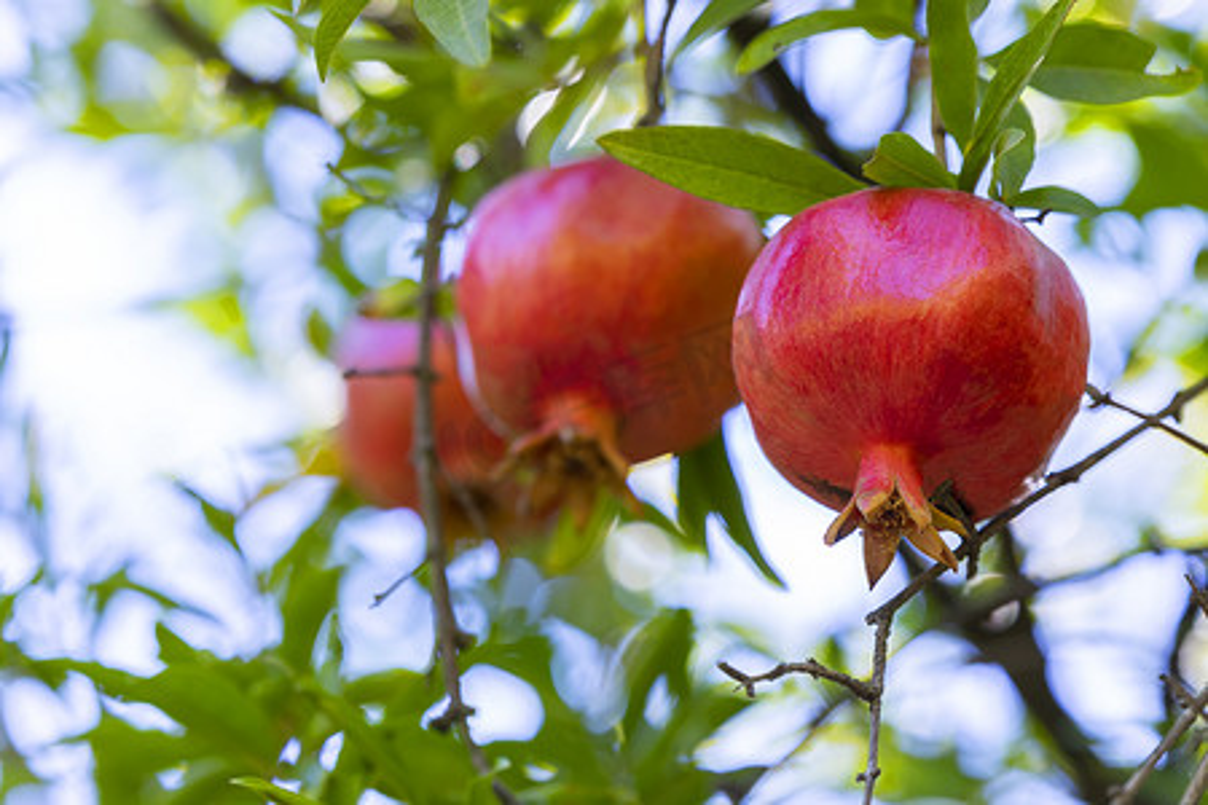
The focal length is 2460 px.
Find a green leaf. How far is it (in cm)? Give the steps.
Pixel: (731, 167)
Edge pixels: (599, 140), (860, 189)
Size in pixels = √((860 − 599)² + (189 − 140)²) = 266 px
True size ≈ 6.9 cm
Depth = focal length × true size / size in pixels = 2460 × 6.9 / 266 = 63.8 cm
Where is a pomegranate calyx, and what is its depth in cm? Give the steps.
Pixel: (570, 465)
Edge pixels: (497, 468), (626, 462)
Size in pixels = √((626 − 497)² + (468 − 462)²) = 129 px
True size ≈ 4.0 cm
Depth = focal length × true size / size in pixels = 2460 × 4.0 / 129 = 76.3 cm
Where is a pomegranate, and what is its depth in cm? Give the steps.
Pixel: (908, 360)
Edge pixels: (873, 583), (922, 191)
Size in pixels = √((922 − 873)² + (583 − 191)²) = 395 px
True size ≈ 9.6 cm
Depth = focal length × true size / size in pixels = 2460 × 9.6 / 395 = 59.8 cm
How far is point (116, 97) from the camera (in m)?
1.123
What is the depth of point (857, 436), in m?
0.604
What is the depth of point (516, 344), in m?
0.729
